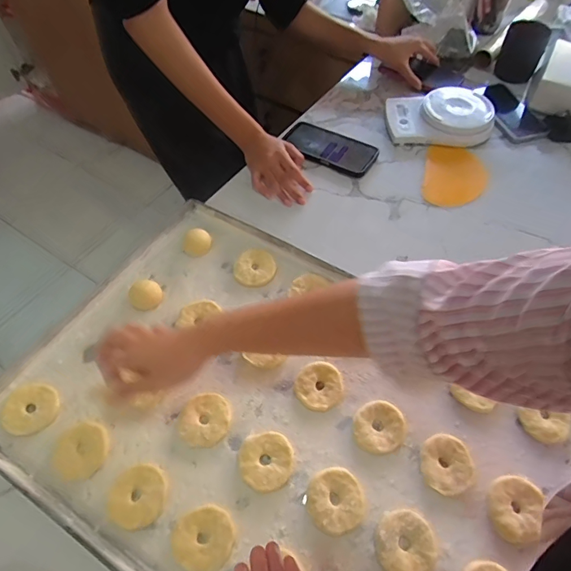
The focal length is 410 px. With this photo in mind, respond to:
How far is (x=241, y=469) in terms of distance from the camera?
1.468 ft

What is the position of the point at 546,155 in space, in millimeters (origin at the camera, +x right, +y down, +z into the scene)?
(458, -228, 693)

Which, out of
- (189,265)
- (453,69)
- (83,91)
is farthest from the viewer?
(83,91)

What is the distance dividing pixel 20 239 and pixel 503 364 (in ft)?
6.179

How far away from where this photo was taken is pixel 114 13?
79.1 cm

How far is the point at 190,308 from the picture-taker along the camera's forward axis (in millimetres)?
561

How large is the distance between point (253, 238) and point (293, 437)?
0.292 meters

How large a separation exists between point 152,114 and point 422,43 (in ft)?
1.966

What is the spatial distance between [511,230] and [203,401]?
0.511 m

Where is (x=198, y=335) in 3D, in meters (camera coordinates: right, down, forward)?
(-0.084, 0.048, 0.409)

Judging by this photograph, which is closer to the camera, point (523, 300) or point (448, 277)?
point (523, 300)

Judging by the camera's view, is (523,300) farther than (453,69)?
No

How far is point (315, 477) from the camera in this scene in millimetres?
439

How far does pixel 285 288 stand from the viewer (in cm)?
58.0

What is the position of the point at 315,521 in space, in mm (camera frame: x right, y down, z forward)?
(31, 236, 418)

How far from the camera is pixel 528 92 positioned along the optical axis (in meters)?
0.780

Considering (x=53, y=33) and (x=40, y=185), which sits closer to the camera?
(x=53, y=33)

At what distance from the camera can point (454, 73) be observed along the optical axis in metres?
0.831

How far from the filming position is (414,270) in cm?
36.8

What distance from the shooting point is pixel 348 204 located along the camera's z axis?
664 mm

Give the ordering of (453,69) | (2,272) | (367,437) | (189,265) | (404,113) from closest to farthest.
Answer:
(367,437) < (189,265) < (404,113) < (453,69) < (2,272)

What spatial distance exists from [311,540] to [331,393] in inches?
5.80

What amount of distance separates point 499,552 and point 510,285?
0.291m
